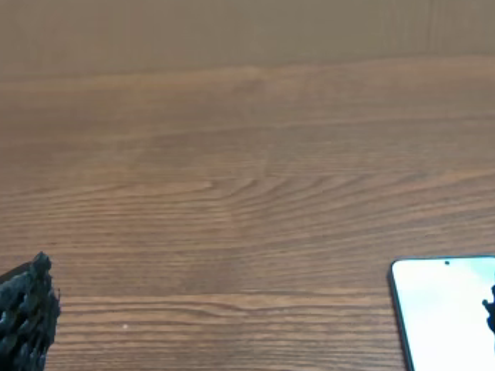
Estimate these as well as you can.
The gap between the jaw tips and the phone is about 23.6cm.
